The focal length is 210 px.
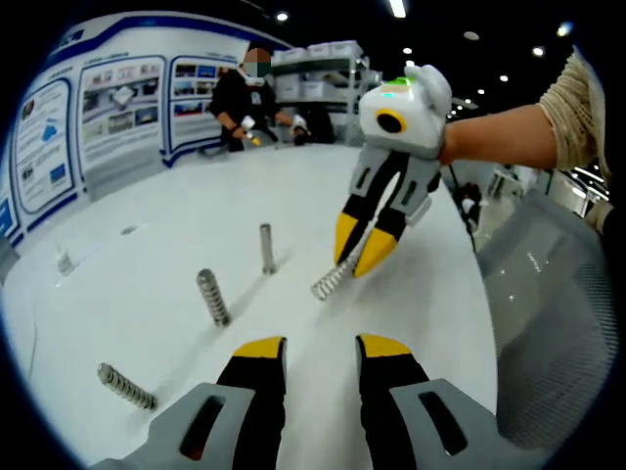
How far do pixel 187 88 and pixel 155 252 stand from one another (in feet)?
7.46

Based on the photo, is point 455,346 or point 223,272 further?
point 223,272

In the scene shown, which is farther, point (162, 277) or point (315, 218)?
point (315, 218)

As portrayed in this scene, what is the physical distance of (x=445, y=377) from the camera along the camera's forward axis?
4.71 inches

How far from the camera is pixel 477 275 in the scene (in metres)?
0.23

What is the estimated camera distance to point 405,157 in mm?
177

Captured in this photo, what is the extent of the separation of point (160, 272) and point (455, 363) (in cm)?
33.9

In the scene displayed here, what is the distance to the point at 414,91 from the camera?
118 millimetres

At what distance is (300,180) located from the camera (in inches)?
22.05

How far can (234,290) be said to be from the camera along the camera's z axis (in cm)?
20.3

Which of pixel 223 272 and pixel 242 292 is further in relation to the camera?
pixel 223 272

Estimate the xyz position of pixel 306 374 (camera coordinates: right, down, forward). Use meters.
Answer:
(-0.007, 0.101, 0.133)

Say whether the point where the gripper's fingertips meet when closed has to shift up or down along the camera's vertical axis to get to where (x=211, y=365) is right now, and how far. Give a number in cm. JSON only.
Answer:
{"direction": "down", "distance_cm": 4.2}

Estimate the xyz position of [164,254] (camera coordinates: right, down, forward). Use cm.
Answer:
(-22.1, 2.1, 24.4)

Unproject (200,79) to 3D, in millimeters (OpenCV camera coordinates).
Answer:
(-1269, -1743, 1488)

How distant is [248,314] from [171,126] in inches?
89.79

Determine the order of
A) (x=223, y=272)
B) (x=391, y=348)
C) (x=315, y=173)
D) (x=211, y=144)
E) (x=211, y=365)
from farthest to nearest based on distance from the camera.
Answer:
(x=211, y=144) > (x=315, y=173) > (x=223, y=272) > (x=211, y=365) > (x=391, y=348)

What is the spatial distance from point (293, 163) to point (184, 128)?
5.821 feet

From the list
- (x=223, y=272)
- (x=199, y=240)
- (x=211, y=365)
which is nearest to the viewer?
(x=211, y=365)

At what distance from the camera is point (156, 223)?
32.1 centimetres

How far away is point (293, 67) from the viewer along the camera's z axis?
77.14 inches

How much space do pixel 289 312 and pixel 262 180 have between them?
1.500 ft

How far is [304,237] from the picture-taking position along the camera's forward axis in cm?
30.0

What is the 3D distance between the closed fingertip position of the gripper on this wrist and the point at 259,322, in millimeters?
80

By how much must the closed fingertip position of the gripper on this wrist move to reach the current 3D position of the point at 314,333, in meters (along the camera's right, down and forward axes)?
(-0.005, 0.022, 0.051)

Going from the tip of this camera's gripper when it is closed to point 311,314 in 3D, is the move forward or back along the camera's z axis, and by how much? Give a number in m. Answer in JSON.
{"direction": "forward", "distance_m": 0.069}

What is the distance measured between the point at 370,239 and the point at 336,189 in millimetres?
358
